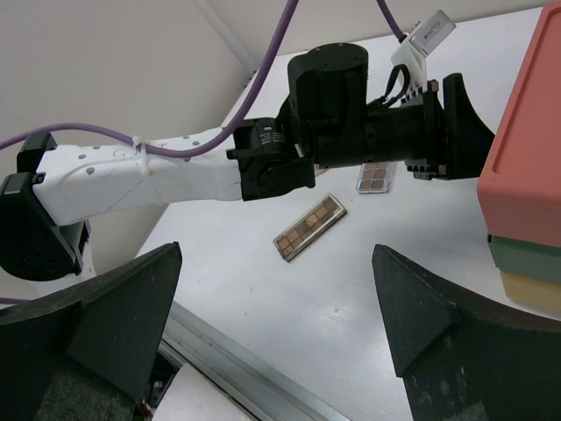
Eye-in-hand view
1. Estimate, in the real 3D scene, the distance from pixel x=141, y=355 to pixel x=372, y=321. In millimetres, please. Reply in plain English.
Just about 378 mm.
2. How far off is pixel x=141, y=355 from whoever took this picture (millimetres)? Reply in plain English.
Depth: 111 mm.
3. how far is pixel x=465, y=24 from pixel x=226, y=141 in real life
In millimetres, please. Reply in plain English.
~566 mm
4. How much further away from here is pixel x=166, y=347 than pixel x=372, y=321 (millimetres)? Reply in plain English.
Pixel x=166, y=347 is farther by 169 mm.
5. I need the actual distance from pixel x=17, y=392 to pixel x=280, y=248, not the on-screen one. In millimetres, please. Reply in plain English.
That's roughly 521 mm.
